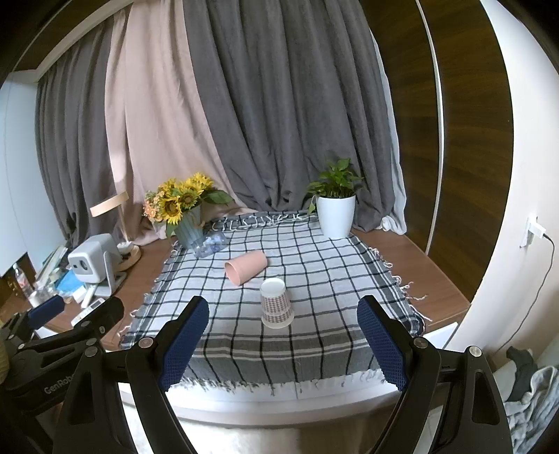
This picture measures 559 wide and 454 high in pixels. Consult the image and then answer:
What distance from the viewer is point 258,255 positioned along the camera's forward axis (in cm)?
60.5

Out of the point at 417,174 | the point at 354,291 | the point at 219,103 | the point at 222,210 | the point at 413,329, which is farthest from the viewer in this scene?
the point at 222,210

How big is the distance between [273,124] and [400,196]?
1.791 feet

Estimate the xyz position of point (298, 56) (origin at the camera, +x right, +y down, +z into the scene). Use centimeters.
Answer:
(6.2, -69.6, 59.2)

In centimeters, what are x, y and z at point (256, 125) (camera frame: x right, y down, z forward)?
(-9.5, -42.0, 71.1)

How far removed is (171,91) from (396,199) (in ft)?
3.169

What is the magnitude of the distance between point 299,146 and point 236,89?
1.063 ft

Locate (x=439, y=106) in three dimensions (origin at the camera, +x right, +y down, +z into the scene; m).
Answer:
(0.432, -0.367, 0.385)

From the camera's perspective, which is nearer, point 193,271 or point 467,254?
point 467,254

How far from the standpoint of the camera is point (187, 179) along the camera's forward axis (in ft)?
2.403

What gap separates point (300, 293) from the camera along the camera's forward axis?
1.729 feet

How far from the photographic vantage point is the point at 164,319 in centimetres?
46.9

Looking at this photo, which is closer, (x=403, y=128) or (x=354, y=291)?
(x=354, y=291)

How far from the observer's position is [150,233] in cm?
91.1

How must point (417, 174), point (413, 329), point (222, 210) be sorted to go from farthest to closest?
point (222, 210) > point (417, 174) > point (413, 329)

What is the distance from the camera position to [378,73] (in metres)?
0.540

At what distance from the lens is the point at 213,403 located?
509mm

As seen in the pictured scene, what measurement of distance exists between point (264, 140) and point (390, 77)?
1.830 feet

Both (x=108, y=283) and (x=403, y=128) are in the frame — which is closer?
(x=108, y=283)

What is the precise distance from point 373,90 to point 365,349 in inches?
29.98

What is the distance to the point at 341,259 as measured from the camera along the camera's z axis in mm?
640

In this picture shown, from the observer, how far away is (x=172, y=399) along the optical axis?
19.76 inches

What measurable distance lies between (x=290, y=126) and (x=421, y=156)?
0.458 meters
